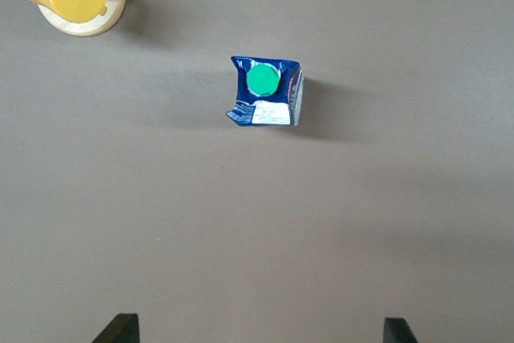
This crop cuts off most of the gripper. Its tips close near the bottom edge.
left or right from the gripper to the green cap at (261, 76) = Left.
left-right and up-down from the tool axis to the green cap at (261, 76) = 1 inch left, then 6 inches up.
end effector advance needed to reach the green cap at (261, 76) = 10 inches.
